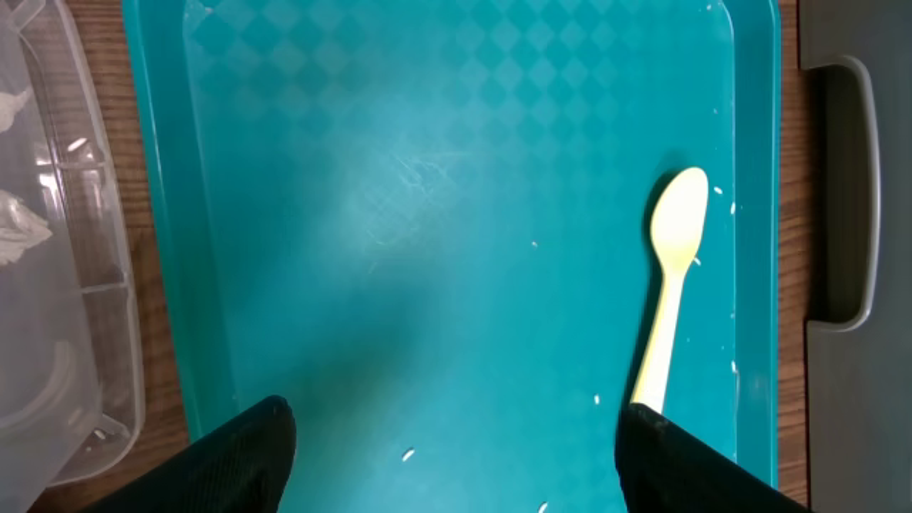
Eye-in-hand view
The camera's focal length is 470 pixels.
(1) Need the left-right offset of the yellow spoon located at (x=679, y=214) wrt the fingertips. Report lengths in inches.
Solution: That's 4.5in to the right.
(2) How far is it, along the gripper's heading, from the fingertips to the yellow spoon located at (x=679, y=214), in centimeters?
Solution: Close to 15.4cm.
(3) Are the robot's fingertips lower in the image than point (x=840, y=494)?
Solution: No.
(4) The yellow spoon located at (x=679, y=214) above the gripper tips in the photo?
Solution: Yes.
